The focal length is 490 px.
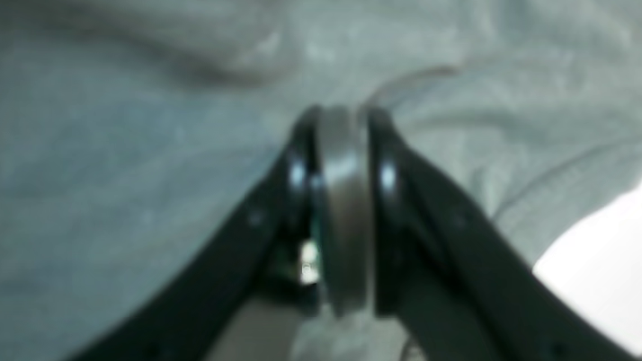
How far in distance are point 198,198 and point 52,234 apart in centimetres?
3.6

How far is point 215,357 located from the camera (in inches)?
2.42

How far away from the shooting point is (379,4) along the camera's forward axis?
5.39 inches

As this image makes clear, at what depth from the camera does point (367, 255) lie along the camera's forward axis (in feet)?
0.299

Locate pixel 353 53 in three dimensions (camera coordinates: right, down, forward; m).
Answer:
(0.010, -0.036, 0.140)

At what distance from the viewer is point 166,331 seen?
6.2 cm

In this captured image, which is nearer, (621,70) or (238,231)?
(238,231)

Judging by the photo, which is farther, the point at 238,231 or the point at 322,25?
the point at 322,25

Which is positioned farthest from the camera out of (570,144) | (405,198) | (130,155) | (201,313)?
(570,144)

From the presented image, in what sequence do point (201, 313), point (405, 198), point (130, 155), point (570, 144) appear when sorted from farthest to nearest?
point (570, 144), point (130, 155), point (405, 198), point (201, 313)

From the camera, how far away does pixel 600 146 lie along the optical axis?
18.4cm

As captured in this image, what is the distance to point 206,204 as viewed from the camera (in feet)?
0.455

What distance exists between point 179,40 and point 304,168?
5.5cm

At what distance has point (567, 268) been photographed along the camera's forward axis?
203 mm

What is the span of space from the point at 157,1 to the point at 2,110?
0.141ft

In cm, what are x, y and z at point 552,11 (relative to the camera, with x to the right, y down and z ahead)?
(7.5, -5.5, 15.3)

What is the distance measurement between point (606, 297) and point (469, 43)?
14.8 cm

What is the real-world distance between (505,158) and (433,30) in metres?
0.054

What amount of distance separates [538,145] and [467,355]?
0.407ft

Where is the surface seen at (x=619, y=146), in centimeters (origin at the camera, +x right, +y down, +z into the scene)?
(12.0, -1.4, 18.8)

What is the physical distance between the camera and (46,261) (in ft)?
0.432

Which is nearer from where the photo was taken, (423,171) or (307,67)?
(423,171)

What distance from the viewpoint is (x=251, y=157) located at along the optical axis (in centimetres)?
13.9
